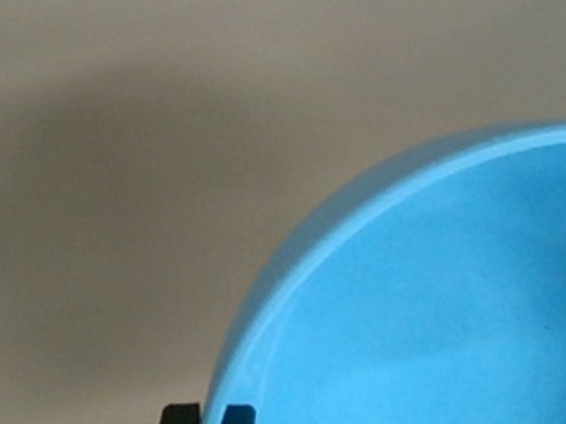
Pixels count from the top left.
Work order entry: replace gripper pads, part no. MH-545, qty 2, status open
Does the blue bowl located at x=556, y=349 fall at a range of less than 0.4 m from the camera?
Yep
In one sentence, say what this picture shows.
A close view from above shows part of a blue bowl on a plain beige-grey surface, with two dark gripper tips at its rim.
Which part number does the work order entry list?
The part number listed is MH-545.
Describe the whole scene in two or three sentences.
A smooth blue bowl, only partly in view, fills the lower right of the picture. The rest is a plain beige-grey surface with a soft shadow on the left. Two small black gripper tips show at the bottom edge, on either side of the bowl's rim.
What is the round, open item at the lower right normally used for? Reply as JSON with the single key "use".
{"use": "holding food or other items"}
